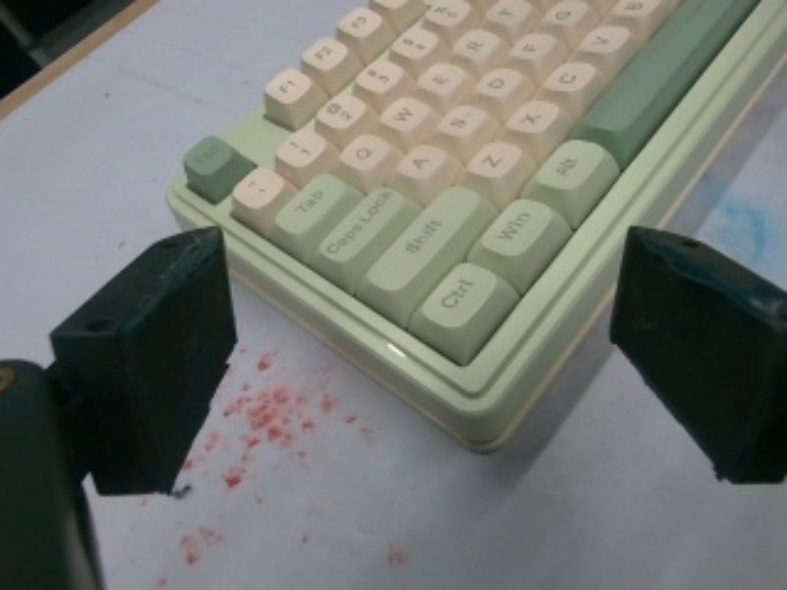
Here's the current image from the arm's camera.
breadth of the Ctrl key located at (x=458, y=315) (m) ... 0.017
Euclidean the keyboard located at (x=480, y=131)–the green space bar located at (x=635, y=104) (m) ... 0.042
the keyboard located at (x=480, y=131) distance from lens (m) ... 0.156
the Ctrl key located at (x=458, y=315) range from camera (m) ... 0.123
